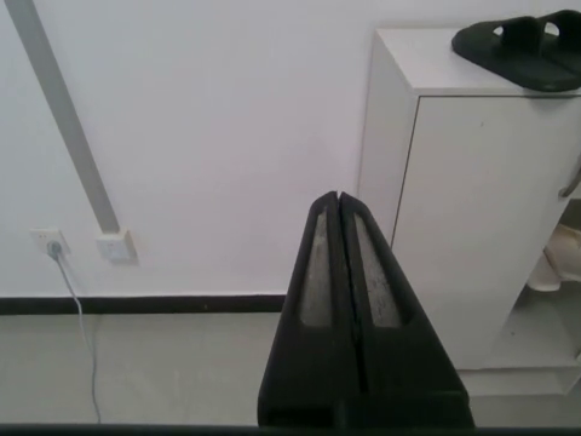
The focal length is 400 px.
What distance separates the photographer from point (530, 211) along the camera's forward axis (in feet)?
1.69

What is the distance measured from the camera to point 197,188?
0.79 meters

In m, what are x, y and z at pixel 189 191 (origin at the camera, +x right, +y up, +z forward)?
(-0.201, 0.052, 0.791)

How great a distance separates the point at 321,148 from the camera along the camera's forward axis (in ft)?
2.41

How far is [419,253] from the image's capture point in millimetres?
557

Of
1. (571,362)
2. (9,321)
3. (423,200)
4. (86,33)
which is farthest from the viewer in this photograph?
(9,321)

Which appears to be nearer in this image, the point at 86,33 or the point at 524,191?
the point at 524,191

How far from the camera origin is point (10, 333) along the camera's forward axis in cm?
97.4

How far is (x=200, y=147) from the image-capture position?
73.2 centimetres

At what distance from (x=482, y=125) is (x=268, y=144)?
0.40m

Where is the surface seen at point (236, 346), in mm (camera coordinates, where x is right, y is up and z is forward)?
(-130, -310, 949)

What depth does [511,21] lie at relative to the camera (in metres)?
0.45

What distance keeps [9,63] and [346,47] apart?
53.9 cm

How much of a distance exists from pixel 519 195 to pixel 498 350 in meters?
0.46

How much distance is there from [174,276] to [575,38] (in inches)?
33.93

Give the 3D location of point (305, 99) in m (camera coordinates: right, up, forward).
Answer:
(0.026, 0.204, 0.682)

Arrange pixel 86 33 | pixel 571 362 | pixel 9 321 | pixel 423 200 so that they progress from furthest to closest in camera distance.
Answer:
pixel 9 321 > pixel 571 362 > pixel 86 33 > pixel 423 200

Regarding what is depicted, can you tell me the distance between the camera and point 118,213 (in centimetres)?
82.2

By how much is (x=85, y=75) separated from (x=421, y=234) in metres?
0.58

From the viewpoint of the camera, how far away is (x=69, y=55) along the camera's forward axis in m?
0.63

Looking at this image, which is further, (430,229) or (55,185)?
(55,185)

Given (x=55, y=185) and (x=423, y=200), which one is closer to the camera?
(x=423, y=200)

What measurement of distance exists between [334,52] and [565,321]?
730mm
